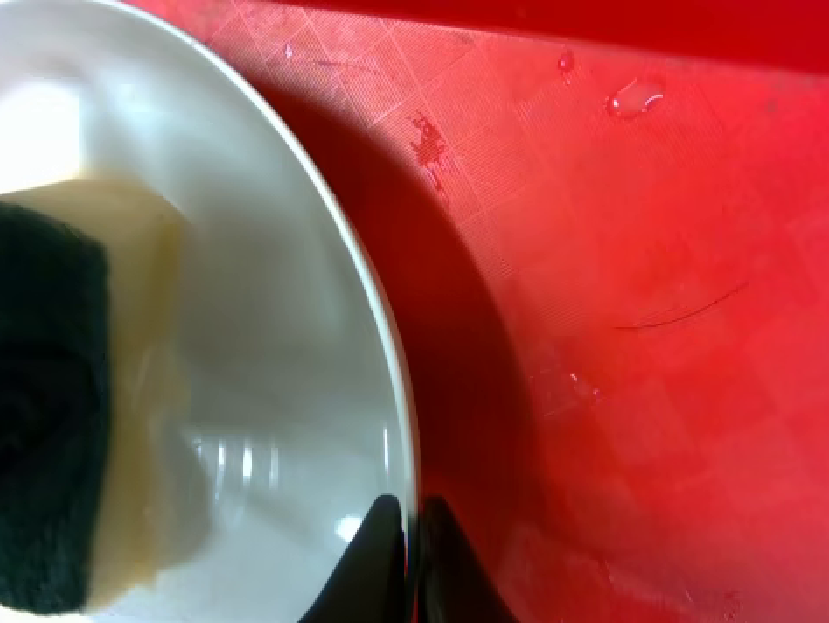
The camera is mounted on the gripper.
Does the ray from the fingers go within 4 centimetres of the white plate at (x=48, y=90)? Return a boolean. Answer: False
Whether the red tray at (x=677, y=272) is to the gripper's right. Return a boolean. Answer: True
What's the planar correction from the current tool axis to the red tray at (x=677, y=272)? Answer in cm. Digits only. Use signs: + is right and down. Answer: (4.2, -4.0)
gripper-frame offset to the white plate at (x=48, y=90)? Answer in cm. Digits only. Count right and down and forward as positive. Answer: (-8.2, -6.4, 6.4)
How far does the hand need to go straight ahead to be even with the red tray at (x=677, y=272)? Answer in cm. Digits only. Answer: 1.2
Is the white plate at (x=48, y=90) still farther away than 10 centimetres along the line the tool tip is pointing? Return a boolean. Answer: False
